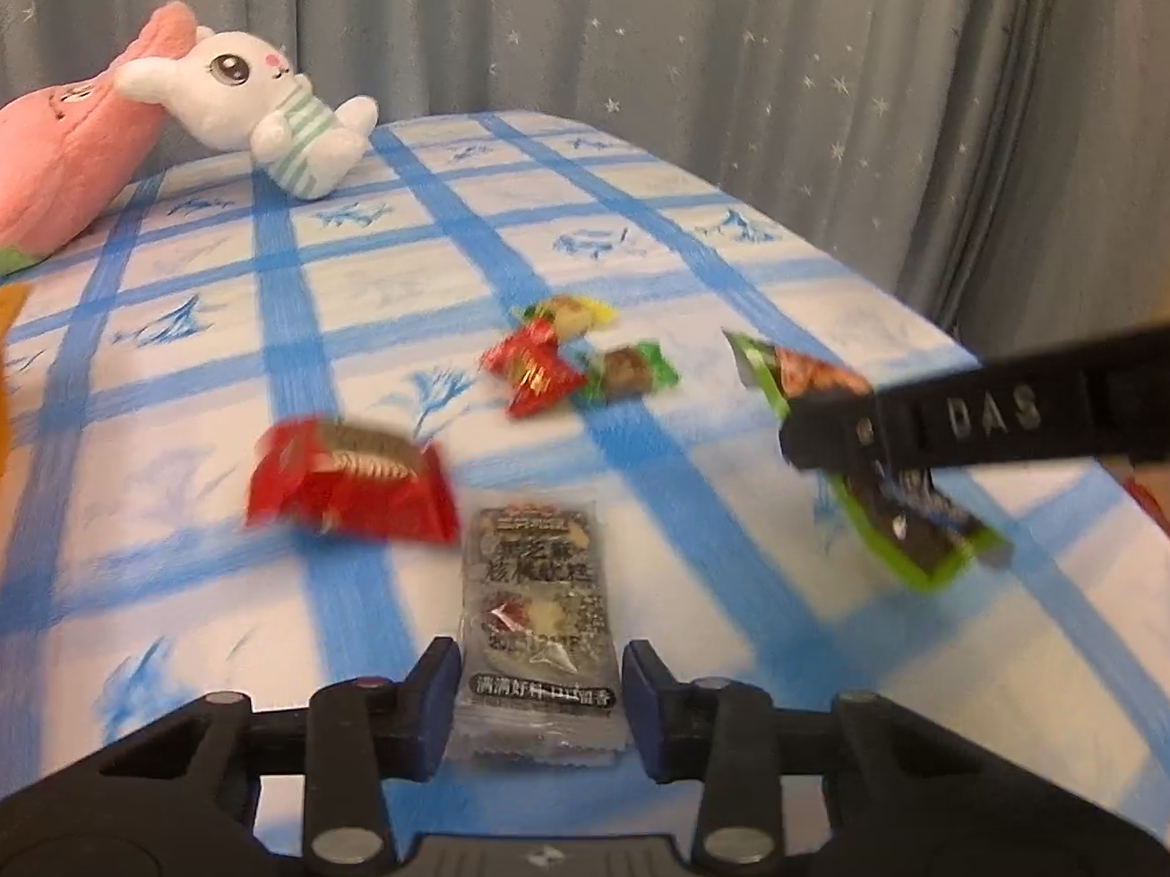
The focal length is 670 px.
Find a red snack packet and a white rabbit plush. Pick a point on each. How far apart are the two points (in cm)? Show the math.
Red snack packet: pixel (325, 472), depth ≈ 19.1 cm
White rabbit plush: pixel (236, 92), depth ≈ 35.0 cm
Gap in the image plane ≈ 29.2 cm
Depth gap = 35.0 - 19.1 = 15.9 cm
Total distance = √(gap in the image plane² + depth gap²) = √(29.2² + 15.9²) = 33.2 cm
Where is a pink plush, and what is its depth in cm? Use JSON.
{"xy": [47, 165], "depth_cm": 32.0}
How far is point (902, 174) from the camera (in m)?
0.91
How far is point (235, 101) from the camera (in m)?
0.35
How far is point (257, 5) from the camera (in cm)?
49.3
